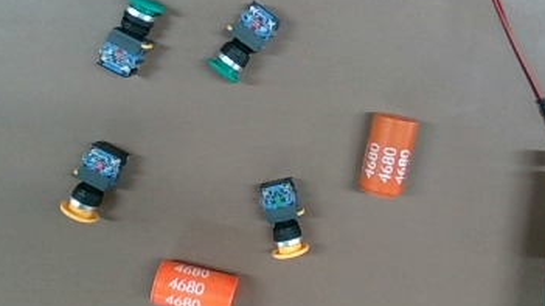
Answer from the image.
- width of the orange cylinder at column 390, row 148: 4.6 centimeters.
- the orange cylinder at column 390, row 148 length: 8.0 centimeters.
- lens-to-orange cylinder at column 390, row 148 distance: 59.1 centimeters.
